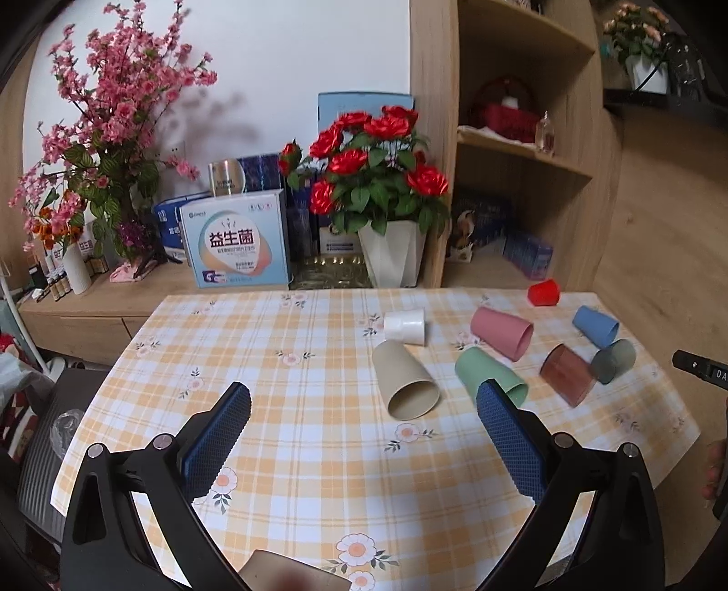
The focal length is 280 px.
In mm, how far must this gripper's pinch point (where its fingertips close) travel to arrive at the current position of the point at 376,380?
290

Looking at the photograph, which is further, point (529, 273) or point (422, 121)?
point (529, 273)

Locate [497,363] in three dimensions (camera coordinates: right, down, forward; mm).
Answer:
(186, 85, 346)

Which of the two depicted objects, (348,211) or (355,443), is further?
(348,211)

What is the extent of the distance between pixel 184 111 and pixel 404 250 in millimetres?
896

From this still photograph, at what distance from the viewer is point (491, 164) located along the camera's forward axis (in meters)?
0.791

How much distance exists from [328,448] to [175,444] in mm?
281

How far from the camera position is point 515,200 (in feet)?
2.803

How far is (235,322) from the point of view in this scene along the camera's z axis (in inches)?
20.50

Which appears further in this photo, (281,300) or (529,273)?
(529,273)

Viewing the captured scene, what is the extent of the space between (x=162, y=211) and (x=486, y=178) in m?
1.108

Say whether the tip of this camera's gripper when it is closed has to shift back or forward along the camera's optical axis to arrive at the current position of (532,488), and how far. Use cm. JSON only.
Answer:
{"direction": "back", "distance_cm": 7.2}

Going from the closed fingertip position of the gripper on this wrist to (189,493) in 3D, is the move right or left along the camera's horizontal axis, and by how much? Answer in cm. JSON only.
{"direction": "left", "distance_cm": 5.0}

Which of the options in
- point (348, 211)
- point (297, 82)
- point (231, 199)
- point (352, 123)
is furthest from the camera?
point (297, 82)

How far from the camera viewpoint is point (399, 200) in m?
0.488

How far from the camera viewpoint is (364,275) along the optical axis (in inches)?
29.54

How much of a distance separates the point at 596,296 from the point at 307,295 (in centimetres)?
83.5

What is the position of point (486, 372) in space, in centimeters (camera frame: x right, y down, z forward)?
(16.5, 9.3, 33.9)

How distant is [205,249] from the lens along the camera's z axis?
2.086 ft

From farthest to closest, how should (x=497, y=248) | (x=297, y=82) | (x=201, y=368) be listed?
(x=497, y=248), (x=297, y=82), (x=201, y=368)

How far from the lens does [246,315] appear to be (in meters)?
0.540

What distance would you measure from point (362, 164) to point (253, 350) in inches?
14.45

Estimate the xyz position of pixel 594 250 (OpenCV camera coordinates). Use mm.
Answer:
(666, -149, 590)

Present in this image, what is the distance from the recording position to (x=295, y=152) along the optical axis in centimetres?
54.3

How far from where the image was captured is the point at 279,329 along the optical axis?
50.8 cm

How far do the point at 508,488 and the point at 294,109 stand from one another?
3.341 ft

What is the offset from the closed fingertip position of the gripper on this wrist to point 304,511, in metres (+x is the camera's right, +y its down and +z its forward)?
(-0.062, 0.190, 0.105)
